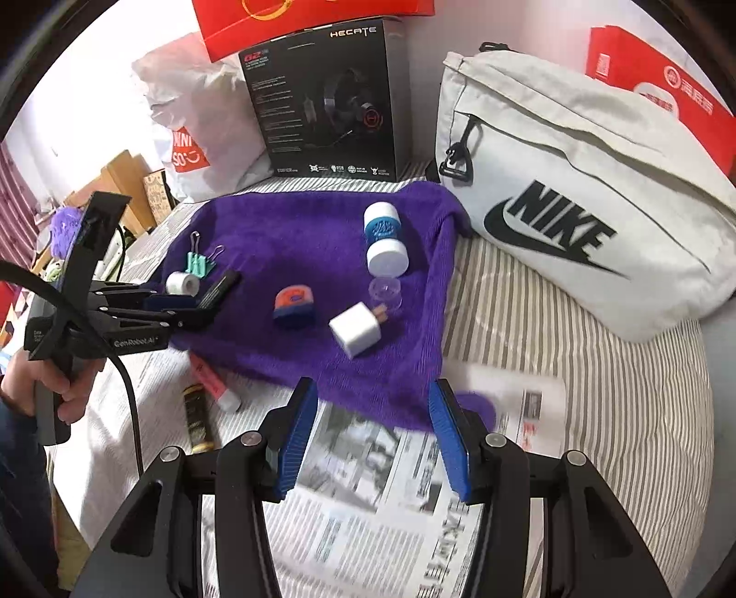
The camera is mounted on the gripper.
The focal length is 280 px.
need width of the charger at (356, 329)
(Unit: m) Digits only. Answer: 0.032
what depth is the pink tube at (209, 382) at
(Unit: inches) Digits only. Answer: 8.2
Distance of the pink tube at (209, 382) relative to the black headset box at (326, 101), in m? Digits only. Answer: 0.347
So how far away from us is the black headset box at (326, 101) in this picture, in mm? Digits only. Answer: 284
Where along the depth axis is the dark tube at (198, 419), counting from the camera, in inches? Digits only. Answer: 7.5
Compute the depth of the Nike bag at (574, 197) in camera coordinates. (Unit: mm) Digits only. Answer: 168
